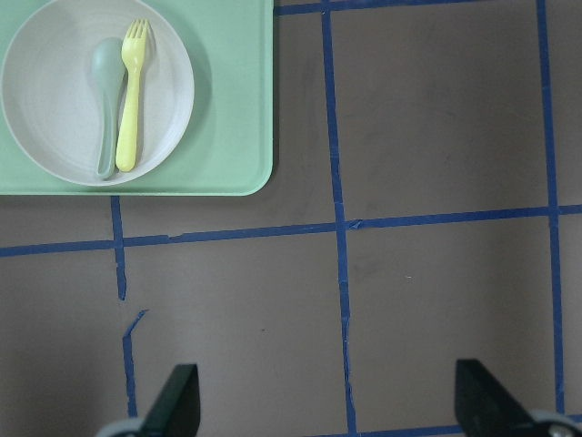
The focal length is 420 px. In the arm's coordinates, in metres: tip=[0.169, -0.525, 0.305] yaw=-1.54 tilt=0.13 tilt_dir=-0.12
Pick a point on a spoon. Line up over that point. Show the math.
Spoon: at (107, 68)
Spot straight below the gripper: (301, 278)
Offset right in the picture ≈ -0.202 m
Offset up in the picture ≈ 0.231 m
Picture right, in the arm's axes = (cos(yaw), sin(yaw)) = (cos(-1.54), sin(-1.54)) = (0.031, -1.000)
Picture up, in the arm's axes = (-sin(yaw), cos(yaw)) = (1.000, 0.031)
Move = offset right * picture right + offset up * picture up = -0.202 * (0.031, -1.000) + 0.231 * (1.000, 0.031) = (0.225, 0.209) m
Target = tip + move = (0.169, -0.525) + (0.225, 0.209) = (0.394, -0.316) m
Length of the move = sqrt(0.225^2 + 0.209^2) = 0.307 m
Lined up before moving (within 0.02 m)? 0.307 >= 0.02, so no
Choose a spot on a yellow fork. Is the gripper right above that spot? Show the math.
Yellow fork: at (136, 36)
Spot straight below the gripper: (301, 278)
Offset right in the picture ≈ -0.166 m
Offset up in the picture ≈ 0.259 m
Picture right, in the arm's axes = (cos(yaw), sin(yaw)) = (cos(-1.54), sin(-1.54)) = (0.031, -1.000)
Picture up, in the arm's axes = (-sin(yaw), cos(yaw)) = (1.000, 0.031)
Move = offset right * picture right + offset up * picture up = -0.166 * (0.031, -1.000) + 0.259 * (1.000, 0.031) = (0.254, 0.174) m
Target = tip + move = (0.169, -0.525) + (0.254, 0.174) = (0.423, -0.351) m
Length of the move = sqrt(0.254^2 + 0.174^2) = 0.308 m
Lined up (within 0.02 m)? 0.308 >= 0.02, so no
